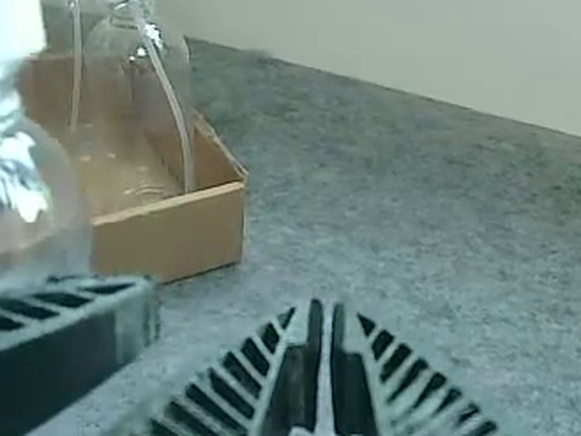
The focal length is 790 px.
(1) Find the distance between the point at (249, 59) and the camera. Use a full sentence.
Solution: Seen from the camera, the point at (249, 59) lies at a depth of 0.522 meters.
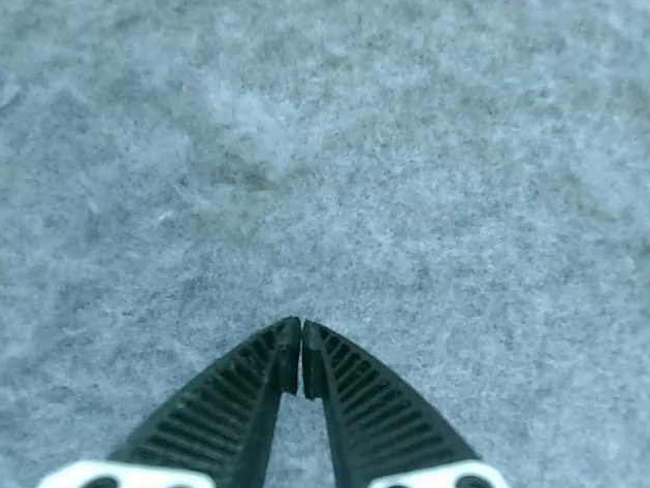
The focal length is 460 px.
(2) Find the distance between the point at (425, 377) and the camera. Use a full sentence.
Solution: Seen from the camera, the point at (425, 377) lies at a depth of 0.133 meters.
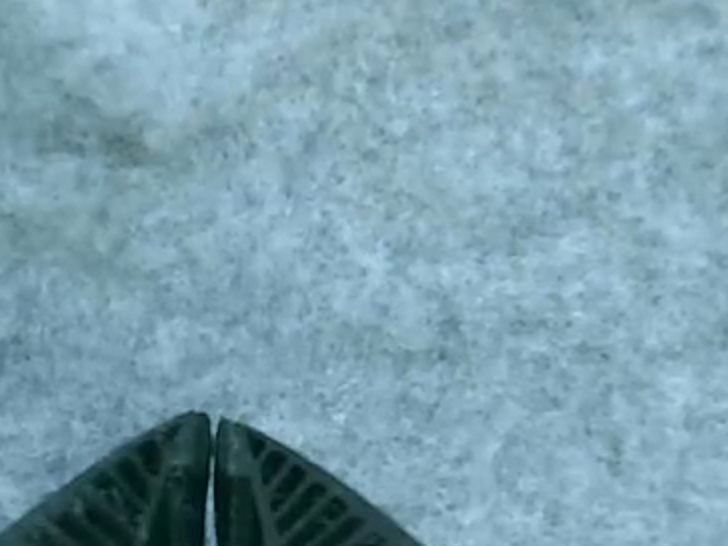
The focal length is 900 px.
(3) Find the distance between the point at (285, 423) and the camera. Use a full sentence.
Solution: Seen from the camera, the point at (285, 423) lies at a depth of 0.135 meters.
